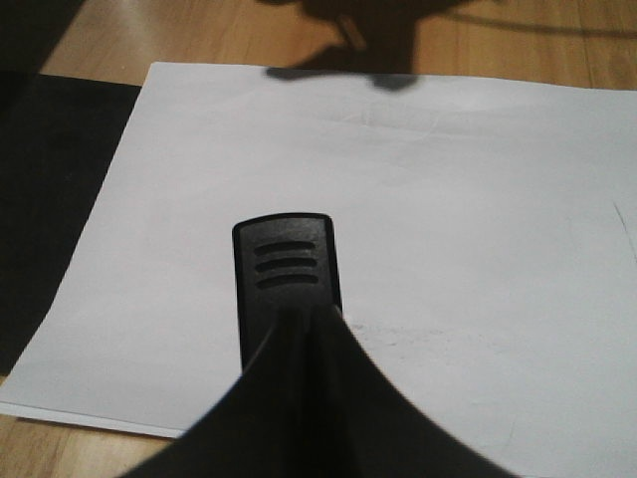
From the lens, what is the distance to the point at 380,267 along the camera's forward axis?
23.9 cm

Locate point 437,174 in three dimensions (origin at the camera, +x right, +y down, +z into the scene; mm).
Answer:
(69, -22, 267)

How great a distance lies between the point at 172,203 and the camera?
26.9 cm

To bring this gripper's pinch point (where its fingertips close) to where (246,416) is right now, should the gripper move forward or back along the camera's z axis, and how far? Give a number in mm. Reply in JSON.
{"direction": "back", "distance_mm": 48}

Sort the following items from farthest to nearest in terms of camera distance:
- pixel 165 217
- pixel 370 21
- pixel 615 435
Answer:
pixel 370 21 → pixel 165 217 → pixel 615 435

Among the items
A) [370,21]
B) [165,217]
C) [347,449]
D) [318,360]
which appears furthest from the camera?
[370,21]

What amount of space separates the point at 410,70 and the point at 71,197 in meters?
0.217

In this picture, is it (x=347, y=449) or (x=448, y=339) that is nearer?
(x=347, y=449)

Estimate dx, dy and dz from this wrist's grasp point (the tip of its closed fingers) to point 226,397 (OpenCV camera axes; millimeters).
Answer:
(-13, -1, -42)

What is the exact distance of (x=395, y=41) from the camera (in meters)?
0.330

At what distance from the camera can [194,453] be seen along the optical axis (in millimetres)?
62

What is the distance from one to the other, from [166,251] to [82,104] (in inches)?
5.10

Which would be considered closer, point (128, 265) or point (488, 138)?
point (128, 265)

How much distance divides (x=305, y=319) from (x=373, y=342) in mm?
121

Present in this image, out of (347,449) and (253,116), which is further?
(253,116)

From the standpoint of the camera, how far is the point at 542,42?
0.321 meters

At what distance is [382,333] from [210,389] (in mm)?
80

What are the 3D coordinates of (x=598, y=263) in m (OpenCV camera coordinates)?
(0.136, 0.023, 0.234)

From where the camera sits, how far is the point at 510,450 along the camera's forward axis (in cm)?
19.4

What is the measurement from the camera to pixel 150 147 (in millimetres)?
292

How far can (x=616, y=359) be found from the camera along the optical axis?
0.688ft

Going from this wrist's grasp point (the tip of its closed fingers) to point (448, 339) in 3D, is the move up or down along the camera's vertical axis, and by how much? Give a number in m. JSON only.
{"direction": "down", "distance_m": 0.025}

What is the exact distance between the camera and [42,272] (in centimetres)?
25.2

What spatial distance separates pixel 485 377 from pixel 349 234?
0.090 metres

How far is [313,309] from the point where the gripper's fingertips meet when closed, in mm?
10

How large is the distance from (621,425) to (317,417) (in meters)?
0.172

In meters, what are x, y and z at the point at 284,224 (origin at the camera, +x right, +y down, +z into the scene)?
(-0.008, 0.003, 0.150)
